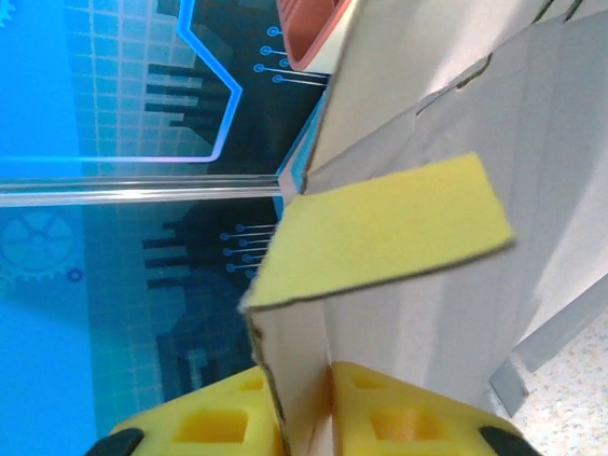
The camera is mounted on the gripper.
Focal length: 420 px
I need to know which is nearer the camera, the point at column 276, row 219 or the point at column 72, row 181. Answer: The point at column 72, row 181.
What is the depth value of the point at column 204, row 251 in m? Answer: Approximately 0.893 meters.
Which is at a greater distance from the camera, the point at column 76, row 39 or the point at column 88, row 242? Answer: The point at column 88, row 242.
